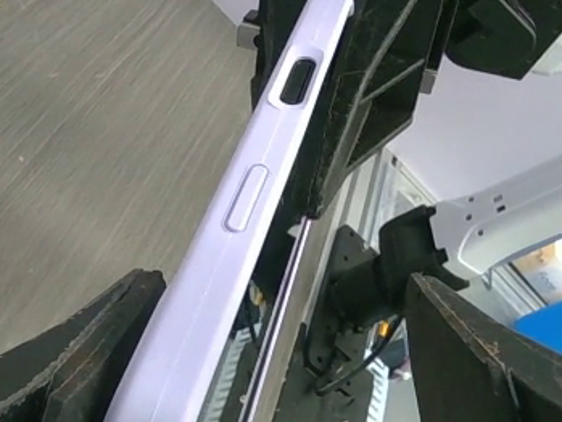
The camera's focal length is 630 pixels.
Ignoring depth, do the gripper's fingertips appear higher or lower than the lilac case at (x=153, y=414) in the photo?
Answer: higher
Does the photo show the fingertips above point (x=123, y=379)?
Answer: yes
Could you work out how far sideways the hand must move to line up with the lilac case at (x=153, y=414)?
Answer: 1.7 cm to the left
